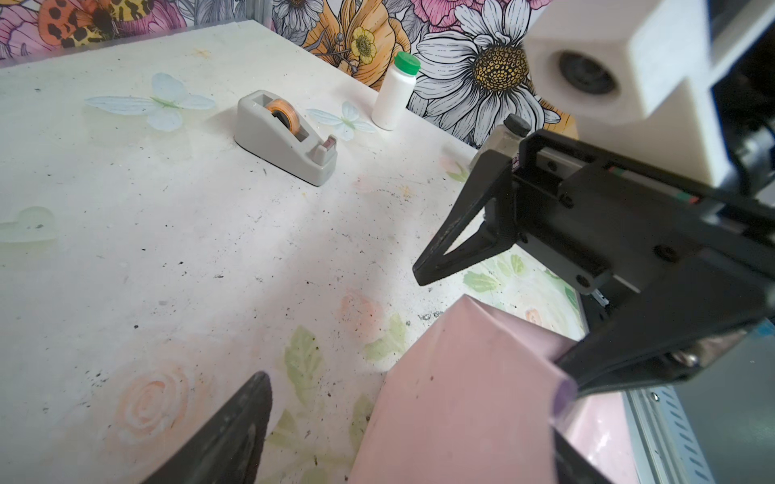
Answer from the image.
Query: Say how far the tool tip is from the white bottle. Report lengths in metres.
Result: 0.429 meters.
